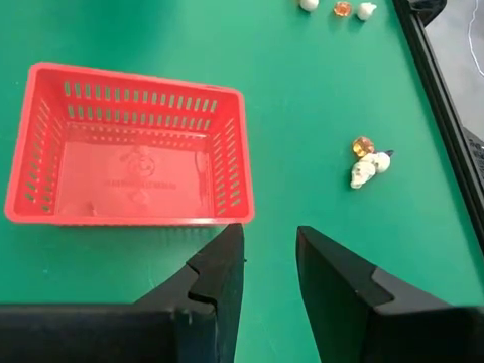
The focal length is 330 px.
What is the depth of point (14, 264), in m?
0.226
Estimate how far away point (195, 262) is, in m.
0.076
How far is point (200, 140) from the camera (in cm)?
30.6
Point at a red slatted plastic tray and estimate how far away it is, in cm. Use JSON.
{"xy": [124, 146], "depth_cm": 28.0}
